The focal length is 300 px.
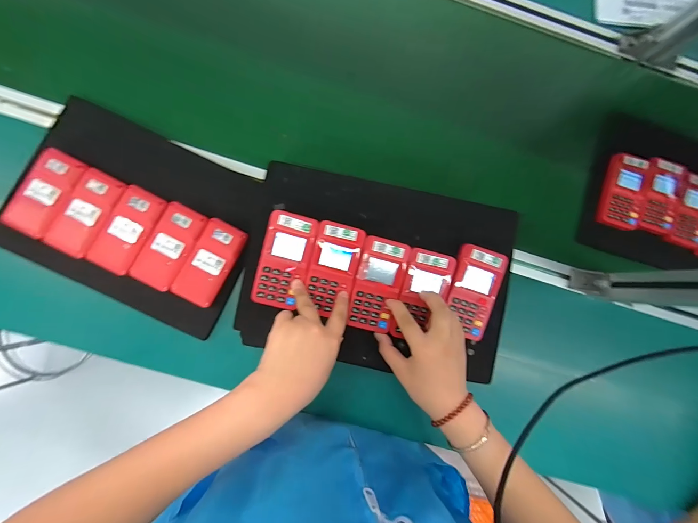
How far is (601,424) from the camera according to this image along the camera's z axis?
2.137ft

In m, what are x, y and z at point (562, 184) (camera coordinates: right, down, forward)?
(0.399, -0.144, 0.562)

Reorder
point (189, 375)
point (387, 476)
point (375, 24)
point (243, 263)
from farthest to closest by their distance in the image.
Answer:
point (375, 24) → point (189, 375) → point (243, 263) → point (387, 476)

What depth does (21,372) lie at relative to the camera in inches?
42.88

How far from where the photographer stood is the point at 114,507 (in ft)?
0.722

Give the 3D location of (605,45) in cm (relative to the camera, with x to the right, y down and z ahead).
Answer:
(46.6, -39.2, 54.8)

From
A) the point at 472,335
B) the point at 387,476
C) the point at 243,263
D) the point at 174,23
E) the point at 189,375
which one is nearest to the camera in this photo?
the point at 387,476

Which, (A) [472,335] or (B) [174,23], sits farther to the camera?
(B) [174,23]

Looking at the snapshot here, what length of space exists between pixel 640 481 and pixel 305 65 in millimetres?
1140

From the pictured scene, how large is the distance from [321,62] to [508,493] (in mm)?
889

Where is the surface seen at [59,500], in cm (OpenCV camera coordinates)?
(-20.9, 17.3, 21.7)

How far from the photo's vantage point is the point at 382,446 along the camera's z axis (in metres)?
0.399

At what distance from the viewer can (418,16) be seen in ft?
2.240

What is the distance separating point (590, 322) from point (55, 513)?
0.689m

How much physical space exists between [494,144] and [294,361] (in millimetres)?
643

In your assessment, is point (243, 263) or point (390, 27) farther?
point (390, 27)

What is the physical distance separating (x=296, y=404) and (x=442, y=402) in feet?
0.542

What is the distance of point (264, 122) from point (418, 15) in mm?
431

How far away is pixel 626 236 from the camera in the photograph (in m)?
0.598

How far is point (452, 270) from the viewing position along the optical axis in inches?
15.66

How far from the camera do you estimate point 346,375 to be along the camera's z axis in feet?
1.518

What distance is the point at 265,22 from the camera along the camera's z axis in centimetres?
66.5
